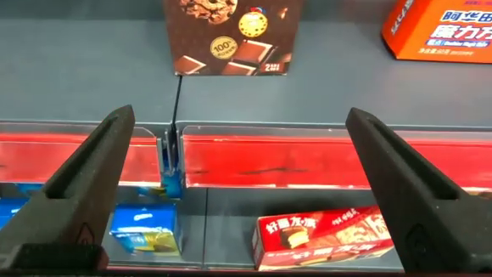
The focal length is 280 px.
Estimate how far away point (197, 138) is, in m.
0.187
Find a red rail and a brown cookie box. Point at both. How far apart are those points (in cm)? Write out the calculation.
Red rail: pixel (292, 160), depth ≈ 19.4 cm
Brown cookie box: pixel (228, 22), depth ≈ 18.6 cm
Difference across the image ≈ 10.4 cm
Depth difference = 19.4 - 18.6 = 0.8 cm
Total distance = √(difference across the image² + depth difference²) = √(10.4² + 0.8²) = 10.4 cm
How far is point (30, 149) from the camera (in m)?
0.197
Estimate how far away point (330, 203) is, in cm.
57.5
